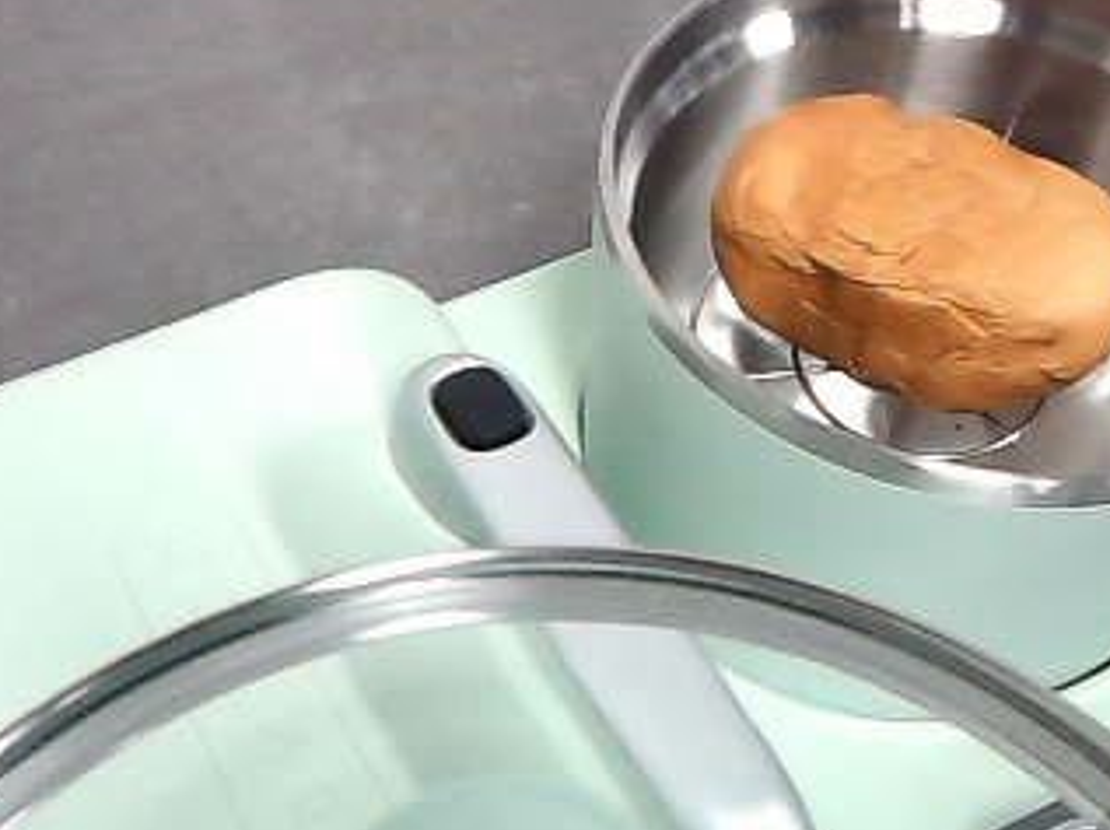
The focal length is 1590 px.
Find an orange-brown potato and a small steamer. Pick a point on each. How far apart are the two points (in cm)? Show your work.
Orange-brown potato: pixel (919, 250), depth ≈ 33.0 cm
Small steamer: pixel (1006, 436), depth ≈ 36.6 cm
Difference in the image plane ≈ 4.6 cm
Depth difference = 36.6 - 33.0 = 3.6 cm
Straight-line distance = √(difference in the image plane² + depth difference²) = √(4.6² + 3.6²) = 5.8 cm
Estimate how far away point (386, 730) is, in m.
0.314
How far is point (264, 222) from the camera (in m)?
0.516
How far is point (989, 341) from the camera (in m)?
0.329
